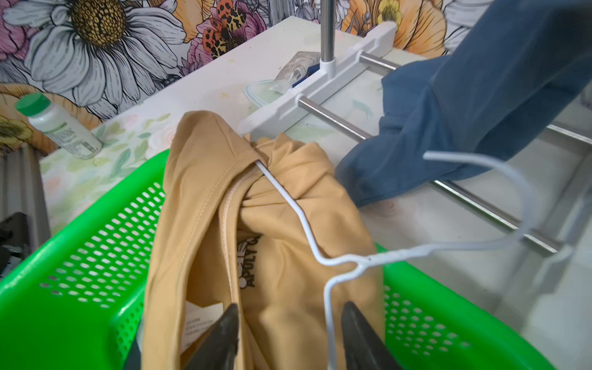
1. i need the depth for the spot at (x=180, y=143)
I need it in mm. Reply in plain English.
The distance from the camera to the spot at (x=180, y=143) is 203 millimeters.
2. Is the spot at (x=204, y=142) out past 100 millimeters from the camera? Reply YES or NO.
YES
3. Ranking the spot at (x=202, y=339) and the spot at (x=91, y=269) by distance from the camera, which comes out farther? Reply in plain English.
Comparing the spot at (x=202, y=339) with the spot at (x=91, y=269), the object at greater depth is the spot at (x=91, y=269).
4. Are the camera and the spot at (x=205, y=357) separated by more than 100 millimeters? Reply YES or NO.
NO
